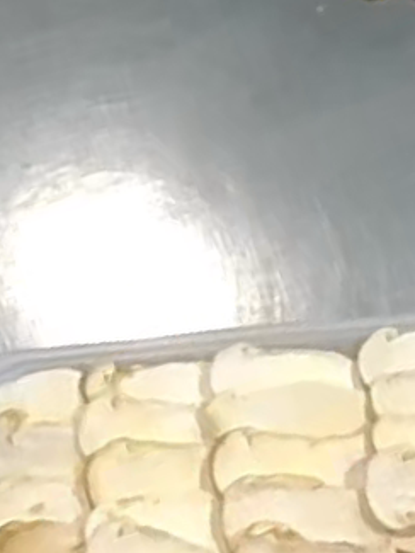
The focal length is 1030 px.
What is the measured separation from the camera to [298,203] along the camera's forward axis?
41.2cm

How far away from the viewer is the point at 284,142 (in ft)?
1.404

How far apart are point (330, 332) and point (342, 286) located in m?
0.039

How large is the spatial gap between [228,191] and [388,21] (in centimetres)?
11.7

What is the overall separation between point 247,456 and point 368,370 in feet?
0.172

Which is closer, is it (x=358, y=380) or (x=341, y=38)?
(x=358, y=380)

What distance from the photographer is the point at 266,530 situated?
30.6 cm

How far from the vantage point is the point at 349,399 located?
0.335 m

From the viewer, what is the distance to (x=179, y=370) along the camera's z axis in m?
0.345

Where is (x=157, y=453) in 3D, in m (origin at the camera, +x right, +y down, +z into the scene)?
(-0.015, 0.055, 0.323)

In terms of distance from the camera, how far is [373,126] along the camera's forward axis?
1.412ft

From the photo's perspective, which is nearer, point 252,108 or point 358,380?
point 358,380

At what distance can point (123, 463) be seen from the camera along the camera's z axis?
1.051 feet

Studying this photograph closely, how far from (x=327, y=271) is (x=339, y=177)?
48mm

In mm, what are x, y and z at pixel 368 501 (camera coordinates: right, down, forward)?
(49, 68, 311)

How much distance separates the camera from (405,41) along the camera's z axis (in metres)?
0.453

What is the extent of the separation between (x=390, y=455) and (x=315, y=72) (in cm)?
19.6

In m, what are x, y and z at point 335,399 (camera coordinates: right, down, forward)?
(0.042, 0.040, 0.335)

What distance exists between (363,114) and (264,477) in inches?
7.23

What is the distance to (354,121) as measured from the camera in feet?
1.418
